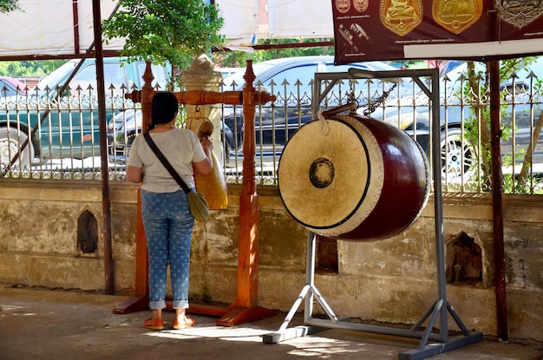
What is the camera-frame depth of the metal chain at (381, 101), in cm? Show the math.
Edge pixels: (363, 114), (396, 84)
True span parallel to the image plane ≈ 31.3 cm
Span in pixels = √((396 − 363)² + (114 − 84)²) = 45 px
Focal length ≈ 930 px
Distance from the camera = focal length × true span / span in pixels = 930 × 31.3 / 45 = 646.9 cm
